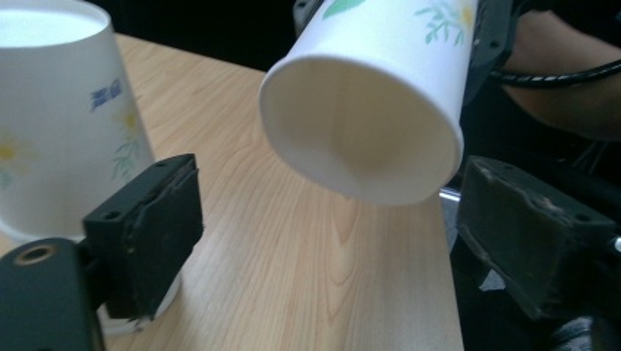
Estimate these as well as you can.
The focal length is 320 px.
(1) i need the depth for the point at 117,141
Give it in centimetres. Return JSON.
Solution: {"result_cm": 12.9}
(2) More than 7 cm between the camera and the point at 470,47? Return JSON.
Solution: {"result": true}
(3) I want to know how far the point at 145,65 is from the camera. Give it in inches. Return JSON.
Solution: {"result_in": 18.1}
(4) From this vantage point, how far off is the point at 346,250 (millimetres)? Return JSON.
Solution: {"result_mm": 280}
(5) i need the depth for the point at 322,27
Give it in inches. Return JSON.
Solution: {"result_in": 3.5}
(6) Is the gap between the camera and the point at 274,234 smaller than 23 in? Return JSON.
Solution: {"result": true}
